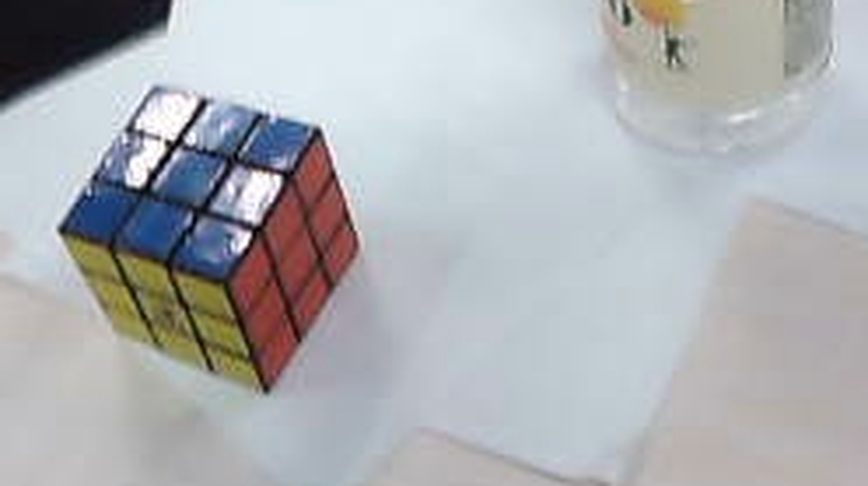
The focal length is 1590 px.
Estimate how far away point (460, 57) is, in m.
0.525
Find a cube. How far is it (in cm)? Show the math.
Position in the image: (211, 236)
Opposite edges: (104, 160), (327, 297)
Size in pixels = √((327 - 104)² + (297 - 160)²) = 262 px
Real size ≈ 7.7 cm
Distance from the camera = focal length · real size / size in pixels = 1590 · 7.7 / 262 = 46.7 cm
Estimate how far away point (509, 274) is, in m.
0.468
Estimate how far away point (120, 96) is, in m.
0.552
